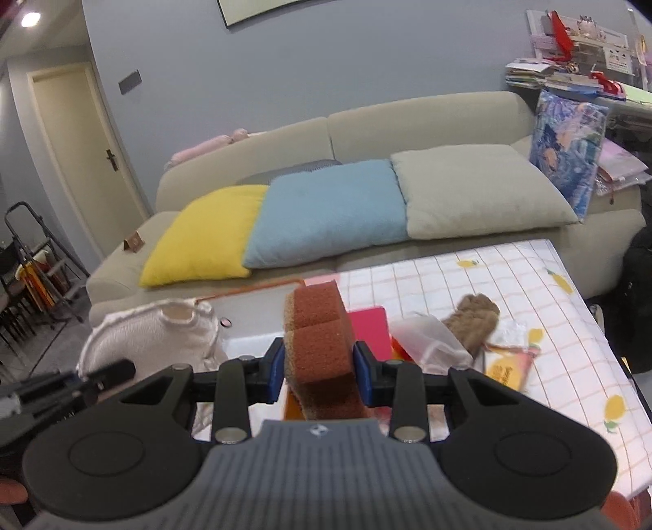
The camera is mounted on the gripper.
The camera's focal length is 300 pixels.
point <110, 269> distance from viewpoint: 99.9 centimeters.
point <140, 170>–point <277, 122> distance: 94.5 centimeters.
depth to point <140, 170>: 159.0 centimeters.
point <572, 374> camera distance: 31.2 centimeters.
closer one (point <112, 242>, point <455, 47>): Point <455, 47>.
